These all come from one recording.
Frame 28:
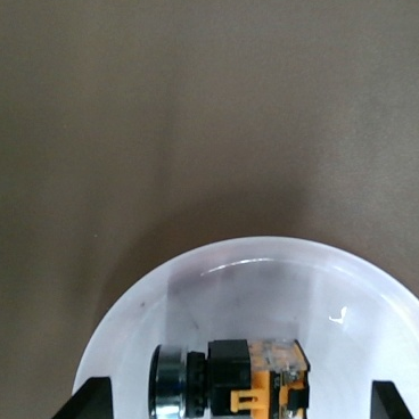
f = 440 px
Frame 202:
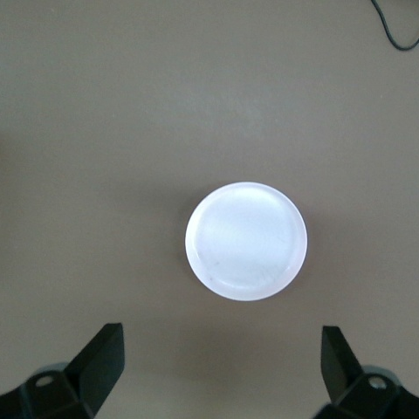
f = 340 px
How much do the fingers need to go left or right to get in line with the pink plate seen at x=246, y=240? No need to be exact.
1cm to the right
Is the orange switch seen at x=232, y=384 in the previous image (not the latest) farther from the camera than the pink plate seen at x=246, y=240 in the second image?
nope
